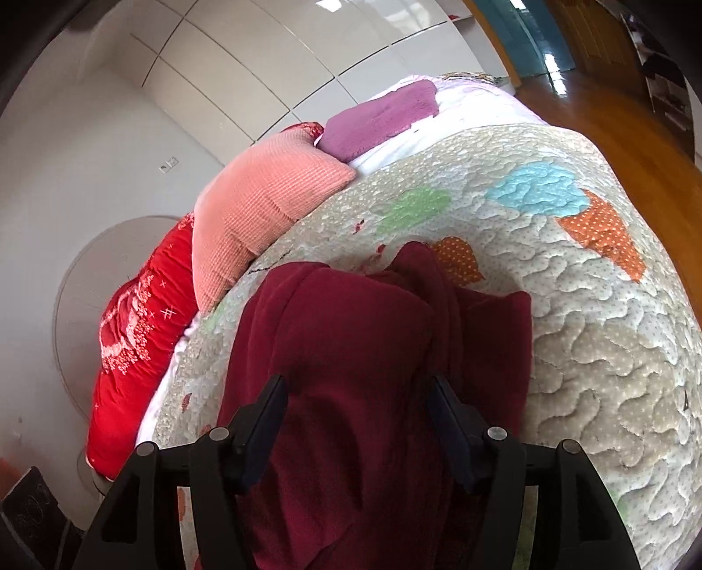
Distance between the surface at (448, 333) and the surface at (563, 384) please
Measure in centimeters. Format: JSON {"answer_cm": 7.0}
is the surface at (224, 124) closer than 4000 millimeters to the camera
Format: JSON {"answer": true}
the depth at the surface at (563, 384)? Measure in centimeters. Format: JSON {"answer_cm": 10.3}
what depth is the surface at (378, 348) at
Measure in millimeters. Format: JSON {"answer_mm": 124}
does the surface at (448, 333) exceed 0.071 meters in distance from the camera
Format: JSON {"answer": true}
